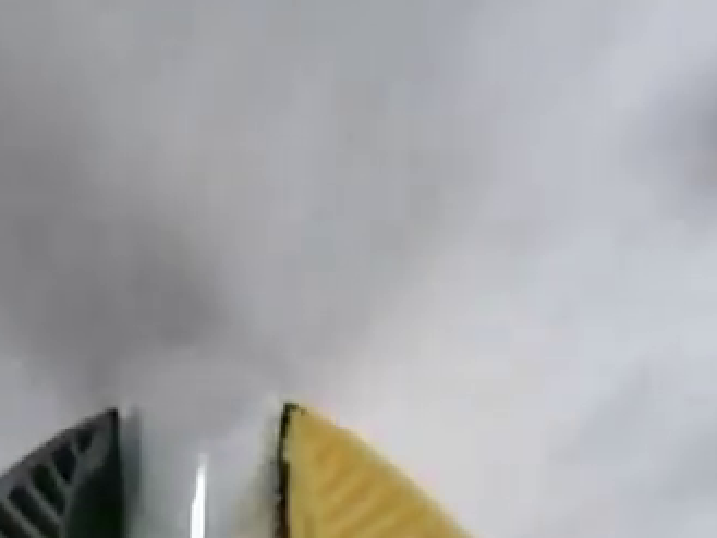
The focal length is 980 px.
Relative to the camera, the surface at 670,430 sits at a depth of fifteen centimetres.
Relative to the camera, the surface at 232,64 sits at a depth of twelve centimetres.
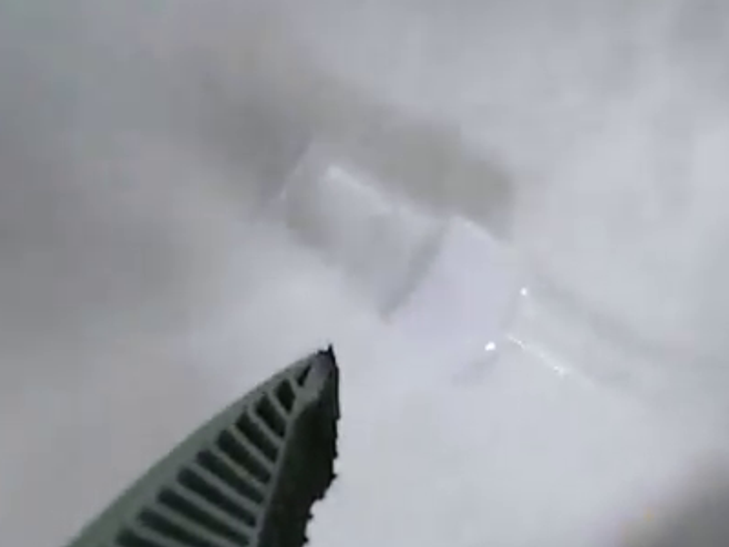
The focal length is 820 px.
Relative to the camera, the surface at 332,223 sits at a depth of fifteen centimetres.
Relative to the camera, the surface at 580,123 sits at a depth of fifteen centimetres.
